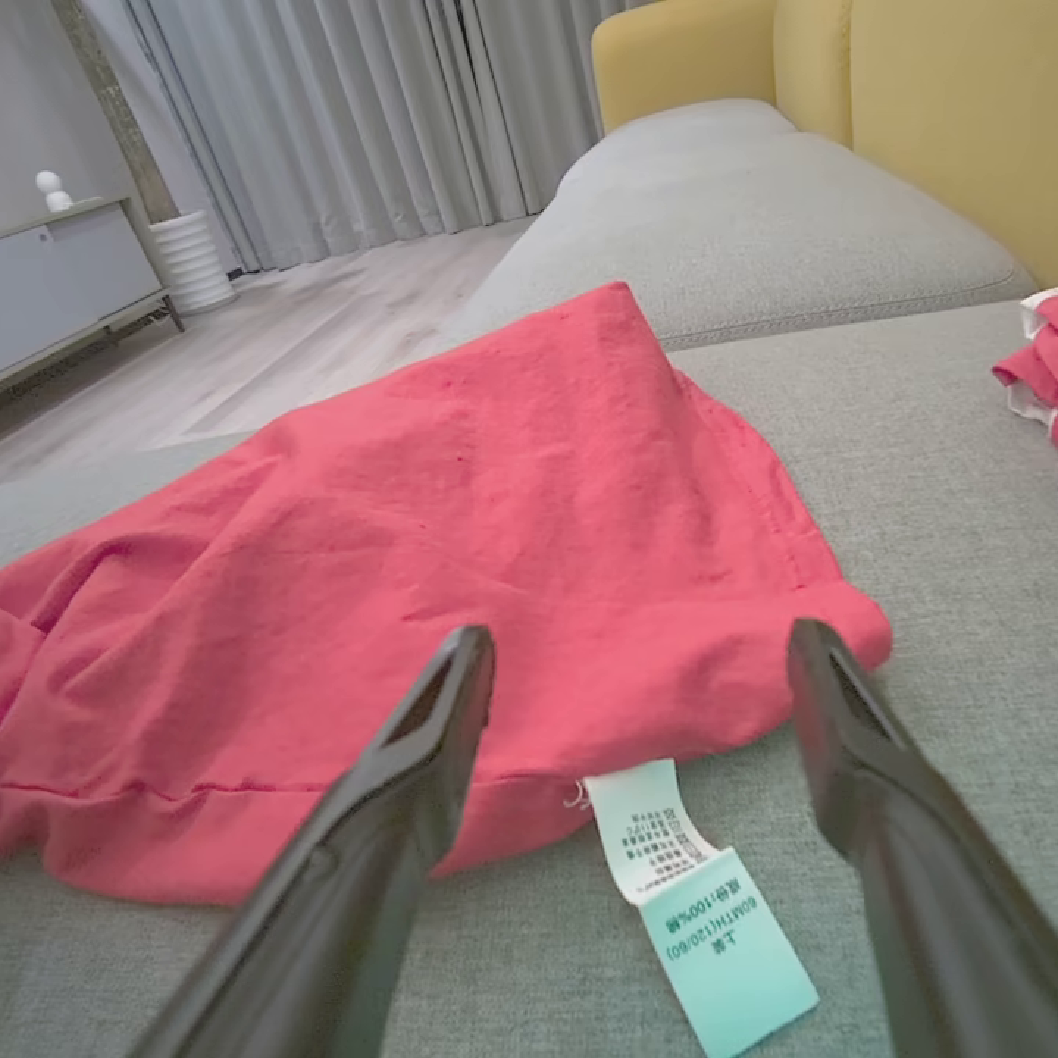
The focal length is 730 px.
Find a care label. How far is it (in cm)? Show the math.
Position in the image: (723, 949)
Opposite edges: (646, 925), (746, 869)
Apparent size = √((746 − 646)² + (925 − 869)²) = 115 px
True size ≈ 2.4 cm
Distance = focal length × true size ÷ apparent size = 730 × 2.4 ÷ 115 = 15.2 cm
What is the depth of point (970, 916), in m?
0.065
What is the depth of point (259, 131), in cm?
329.0
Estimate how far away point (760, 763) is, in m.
0.184
